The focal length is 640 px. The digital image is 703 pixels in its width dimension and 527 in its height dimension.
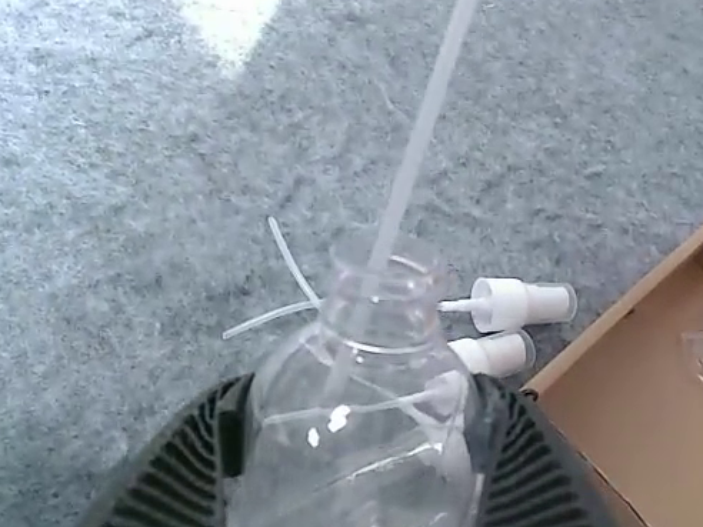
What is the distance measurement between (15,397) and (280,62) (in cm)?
19.2

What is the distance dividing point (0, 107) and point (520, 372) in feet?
0.80

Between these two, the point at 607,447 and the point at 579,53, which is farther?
the point at 579,53

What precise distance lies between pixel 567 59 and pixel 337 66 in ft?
0.44

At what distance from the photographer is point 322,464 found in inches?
4.78

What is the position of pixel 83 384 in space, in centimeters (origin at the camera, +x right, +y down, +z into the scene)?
(-9.3, 4.2, 22.9)

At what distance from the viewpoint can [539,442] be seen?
104 mm

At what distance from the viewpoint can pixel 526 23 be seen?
372 mm

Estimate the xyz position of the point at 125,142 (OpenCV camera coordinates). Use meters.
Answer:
(-0.096, -0.052, 0.284)

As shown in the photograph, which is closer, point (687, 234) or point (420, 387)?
point (420, 387)

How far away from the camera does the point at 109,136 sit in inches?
11.21

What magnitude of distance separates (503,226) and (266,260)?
110 millimetres

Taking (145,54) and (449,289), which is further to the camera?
(145,54)

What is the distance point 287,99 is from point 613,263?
17.1cm

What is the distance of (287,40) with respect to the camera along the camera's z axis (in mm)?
332

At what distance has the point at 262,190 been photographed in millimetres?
282

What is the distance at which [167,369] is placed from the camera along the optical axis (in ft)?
0.77

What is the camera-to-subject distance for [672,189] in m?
0.32

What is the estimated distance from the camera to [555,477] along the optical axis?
9.3cm

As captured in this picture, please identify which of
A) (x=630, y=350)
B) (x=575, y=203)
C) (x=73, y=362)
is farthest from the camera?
(x=575, y=203)

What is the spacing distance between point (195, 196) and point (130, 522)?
20.3 cm

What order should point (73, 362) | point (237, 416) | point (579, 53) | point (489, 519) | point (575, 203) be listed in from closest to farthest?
point (489, 519)
point (237, 416)
point (73, 362)
point (575, 203)
point (579, 53)

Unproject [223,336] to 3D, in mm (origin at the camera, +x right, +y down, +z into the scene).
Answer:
(-48, 28, 245)
